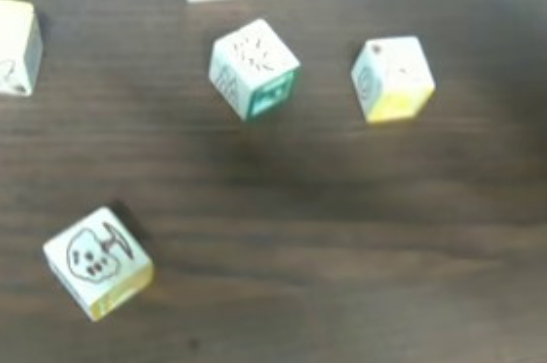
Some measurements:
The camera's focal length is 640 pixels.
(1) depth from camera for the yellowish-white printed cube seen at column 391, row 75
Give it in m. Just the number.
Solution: 0.314
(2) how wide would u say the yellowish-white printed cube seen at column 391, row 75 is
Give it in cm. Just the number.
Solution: 3.9
